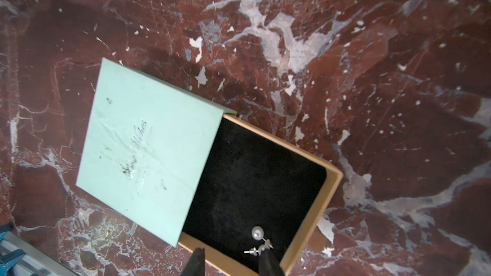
> Give the true size of the mint cardboard drawer box along its longest axis.
161 millimeters
> How long would a straight line from the marble @ <367, 66> to the mint cardboard drawer box @ <197, 175> be?
124 millimeters
> How wide does the mint cardboard drawer box measure?
93 millimeters
